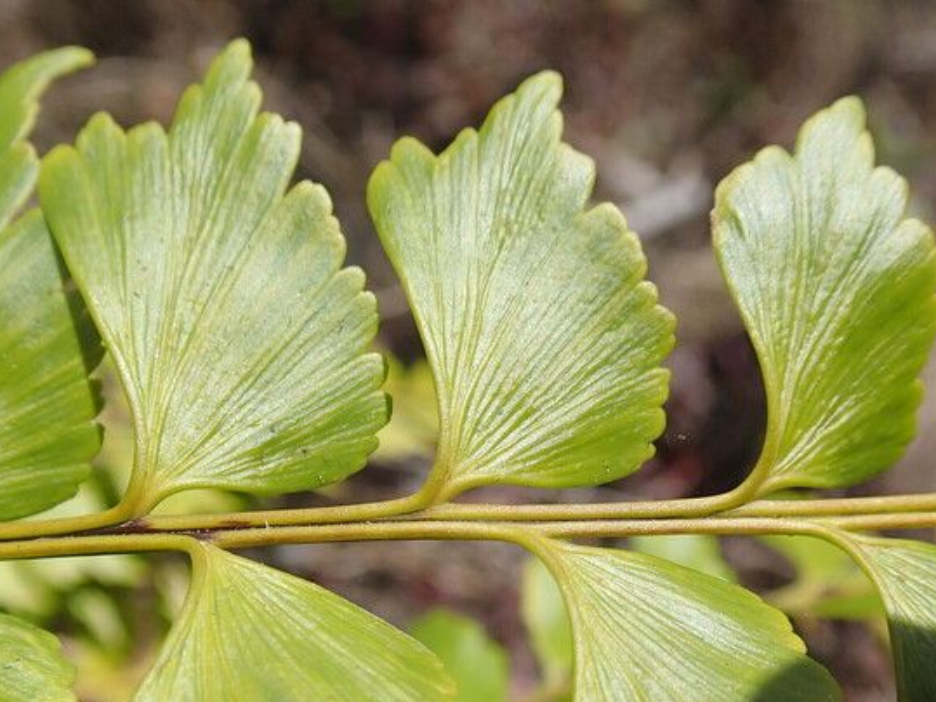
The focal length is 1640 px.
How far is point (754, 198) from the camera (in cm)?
9.6
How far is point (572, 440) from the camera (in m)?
0.098
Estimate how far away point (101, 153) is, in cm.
9.7
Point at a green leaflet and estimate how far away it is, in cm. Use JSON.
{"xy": [221, 296], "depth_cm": 9.7}
